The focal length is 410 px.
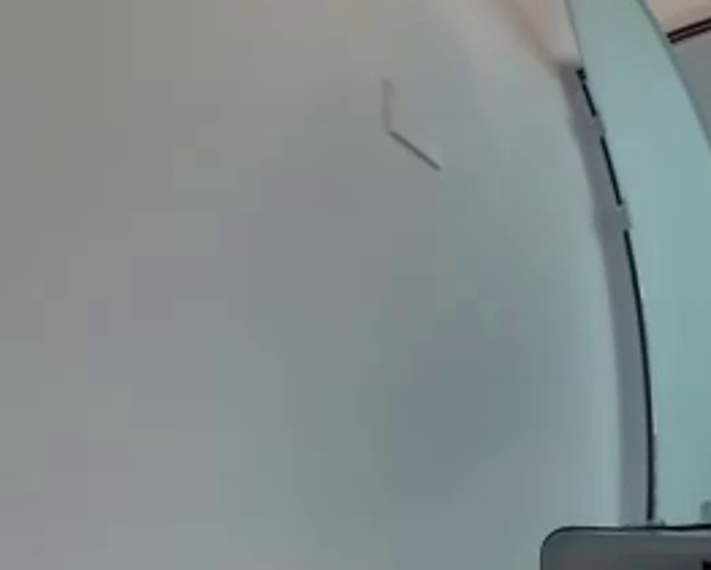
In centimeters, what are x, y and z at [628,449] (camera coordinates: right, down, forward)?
(71.9, 38.7, 91.4)

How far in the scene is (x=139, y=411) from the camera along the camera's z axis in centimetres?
18.9

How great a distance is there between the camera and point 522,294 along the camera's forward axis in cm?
60.2

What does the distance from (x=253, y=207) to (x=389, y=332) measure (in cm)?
15.8

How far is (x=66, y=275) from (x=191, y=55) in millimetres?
189

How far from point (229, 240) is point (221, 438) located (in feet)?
0.413

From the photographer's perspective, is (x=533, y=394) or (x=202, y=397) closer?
(x=202, y=397)

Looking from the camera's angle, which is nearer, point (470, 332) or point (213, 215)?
point (213, 215)

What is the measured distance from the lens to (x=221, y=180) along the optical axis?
0.268m

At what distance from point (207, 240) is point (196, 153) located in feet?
0.199

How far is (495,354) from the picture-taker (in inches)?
19.80

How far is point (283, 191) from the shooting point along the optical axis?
0.306m

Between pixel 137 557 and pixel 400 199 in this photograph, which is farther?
pixel 400 199

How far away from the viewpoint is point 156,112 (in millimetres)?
245

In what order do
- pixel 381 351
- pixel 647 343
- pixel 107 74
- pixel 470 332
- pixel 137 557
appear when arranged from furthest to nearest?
pixel 647 343, pixel 470 332, pixel 381 351, pixel 107 74, pixel 137 557

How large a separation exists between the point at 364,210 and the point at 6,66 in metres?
0.284

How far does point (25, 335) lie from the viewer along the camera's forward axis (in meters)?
0.161

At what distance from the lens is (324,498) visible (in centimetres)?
26.0

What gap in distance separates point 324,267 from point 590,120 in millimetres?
1373

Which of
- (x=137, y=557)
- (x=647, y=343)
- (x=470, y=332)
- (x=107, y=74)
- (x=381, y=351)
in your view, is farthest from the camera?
(x=647, y=343)

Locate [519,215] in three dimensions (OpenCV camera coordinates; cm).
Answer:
(26.5, -11.7, 66.6)

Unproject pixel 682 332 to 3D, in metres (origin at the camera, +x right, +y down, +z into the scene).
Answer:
(0.891, 0.086, 0.980)

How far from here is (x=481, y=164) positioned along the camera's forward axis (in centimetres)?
60.8
